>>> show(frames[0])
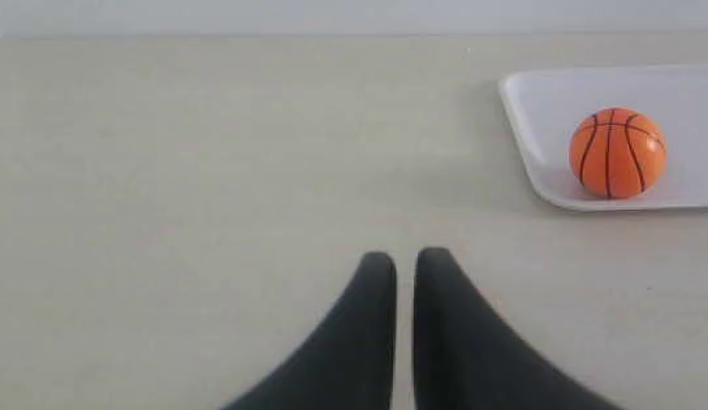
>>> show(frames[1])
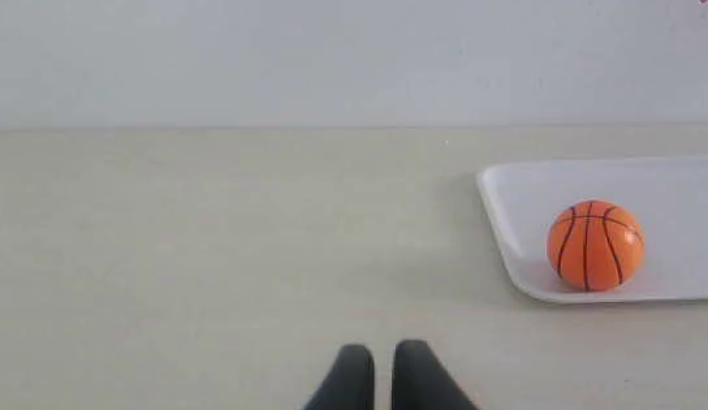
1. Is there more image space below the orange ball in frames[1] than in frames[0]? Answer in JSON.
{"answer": "no"}
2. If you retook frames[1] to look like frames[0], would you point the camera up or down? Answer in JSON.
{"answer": "down"}
